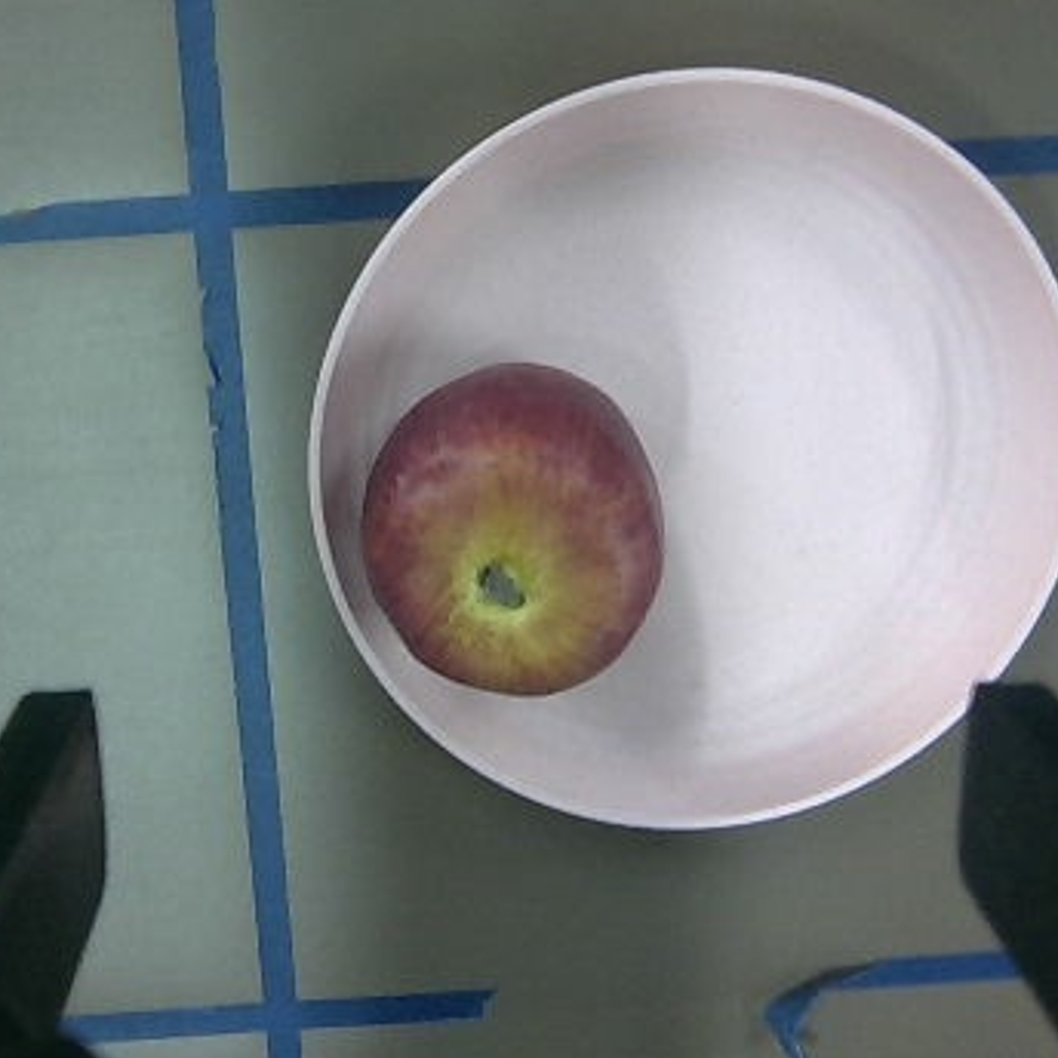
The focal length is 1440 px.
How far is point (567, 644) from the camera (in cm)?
32.2
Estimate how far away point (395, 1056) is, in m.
0.431
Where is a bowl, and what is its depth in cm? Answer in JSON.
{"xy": [819, 318], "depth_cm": 37.9}
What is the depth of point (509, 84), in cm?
36.8
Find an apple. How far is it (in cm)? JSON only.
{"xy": [512, 542], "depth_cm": 31.7}
